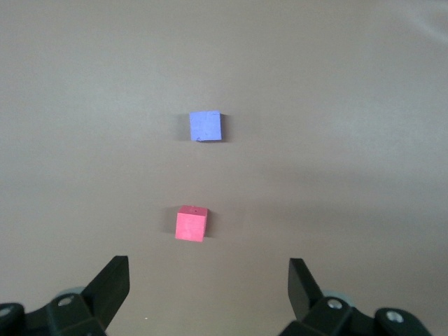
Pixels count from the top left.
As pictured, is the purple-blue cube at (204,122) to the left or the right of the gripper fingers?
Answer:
Left.
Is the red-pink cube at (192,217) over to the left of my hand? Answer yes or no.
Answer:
Yes.
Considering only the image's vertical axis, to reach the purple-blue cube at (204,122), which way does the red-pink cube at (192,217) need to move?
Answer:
Up.
